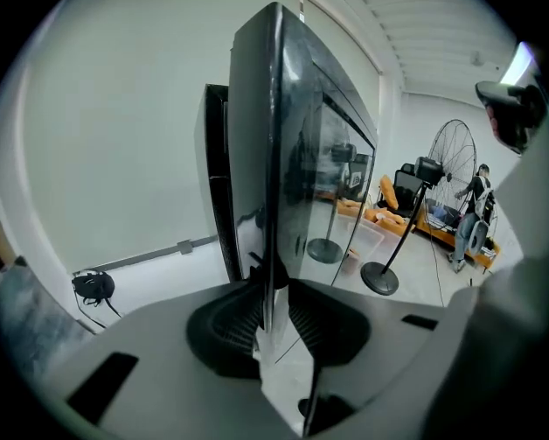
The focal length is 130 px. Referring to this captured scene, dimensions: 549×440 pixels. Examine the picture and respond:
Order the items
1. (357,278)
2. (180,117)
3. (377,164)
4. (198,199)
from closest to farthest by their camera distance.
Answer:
1. (180,117)
2. (198,199)
3. (357,278)
4. (377,164)

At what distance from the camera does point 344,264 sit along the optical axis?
1043 millimetres

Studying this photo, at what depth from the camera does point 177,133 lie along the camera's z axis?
451 mm

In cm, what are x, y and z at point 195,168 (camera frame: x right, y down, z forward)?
(-40.5, -26.2, 58.6)

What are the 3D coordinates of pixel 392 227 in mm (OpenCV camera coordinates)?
(1413, 103, 1265)

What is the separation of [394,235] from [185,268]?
2.089m

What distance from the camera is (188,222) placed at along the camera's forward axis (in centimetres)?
69.4

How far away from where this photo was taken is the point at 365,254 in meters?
1.185

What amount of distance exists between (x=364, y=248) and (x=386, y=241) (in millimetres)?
360

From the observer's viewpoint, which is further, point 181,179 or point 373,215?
point 373,215

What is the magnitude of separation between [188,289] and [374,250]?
1689mm

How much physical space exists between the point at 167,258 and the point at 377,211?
7.485 ft

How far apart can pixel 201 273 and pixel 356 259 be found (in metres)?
1.115

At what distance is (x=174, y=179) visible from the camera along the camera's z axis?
0.546m

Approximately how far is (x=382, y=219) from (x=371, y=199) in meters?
0.676

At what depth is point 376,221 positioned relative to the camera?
57.27 inches

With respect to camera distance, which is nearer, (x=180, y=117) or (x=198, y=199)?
(x=180, y=117)

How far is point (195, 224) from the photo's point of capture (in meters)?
0.725

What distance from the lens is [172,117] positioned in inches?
15.95

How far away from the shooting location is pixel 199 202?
682mm

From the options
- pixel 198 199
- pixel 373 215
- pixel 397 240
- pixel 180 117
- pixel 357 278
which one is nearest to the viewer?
pixel 180 117

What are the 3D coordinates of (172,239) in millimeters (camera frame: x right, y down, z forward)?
(-614, 119, 676)

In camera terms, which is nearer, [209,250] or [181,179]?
[181,179]
